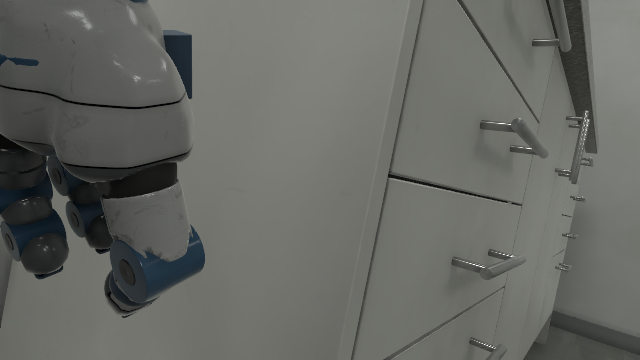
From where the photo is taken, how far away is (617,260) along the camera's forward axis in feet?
6.638

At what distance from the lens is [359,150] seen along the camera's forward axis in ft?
0.860

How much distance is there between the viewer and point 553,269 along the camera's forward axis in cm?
147.0

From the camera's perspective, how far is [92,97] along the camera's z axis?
5.05 inches

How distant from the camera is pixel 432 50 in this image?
0.955ft

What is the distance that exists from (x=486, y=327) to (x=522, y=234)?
215 mm

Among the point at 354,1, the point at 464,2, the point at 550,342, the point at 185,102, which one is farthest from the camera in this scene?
the point at 550,342

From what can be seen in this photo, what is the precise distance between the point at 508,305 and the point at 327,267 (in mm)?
645

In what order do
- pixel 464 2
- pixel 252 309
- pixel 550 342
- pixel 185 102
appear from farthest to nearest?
pixel 550 342 > pixel 464 2 > pixel 252 309 > pixel 185 102

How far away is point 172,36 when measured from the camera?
7.21 inches

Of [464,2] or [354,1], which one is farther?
[464,2]

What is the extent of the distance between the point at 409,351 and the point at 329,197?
184mm

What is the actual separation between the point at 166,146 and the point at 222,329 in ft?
0.710

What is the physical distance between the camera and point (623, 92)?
81.50 inches

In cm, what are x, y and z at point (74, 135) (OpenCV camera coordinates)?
(-7.8, -1.4, 13.0)

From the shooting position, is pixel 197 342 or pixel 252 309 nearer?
pixel 252 309

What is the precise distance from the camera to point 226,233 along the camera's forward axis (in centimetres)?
32.5

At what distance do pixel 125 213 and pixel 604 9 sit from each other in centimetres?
269.8

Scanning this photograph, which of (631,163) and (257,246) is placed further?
(631,163)

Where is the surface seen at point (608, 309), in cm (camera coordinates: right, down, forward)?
(142.9, 64.2, 202.6)

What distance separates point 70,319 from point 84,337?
3.6 cm

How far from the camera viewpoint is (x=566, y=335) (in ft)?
6.645

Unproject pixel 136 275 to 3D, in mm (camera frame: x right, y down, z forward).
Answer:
(-69, 36, 153)
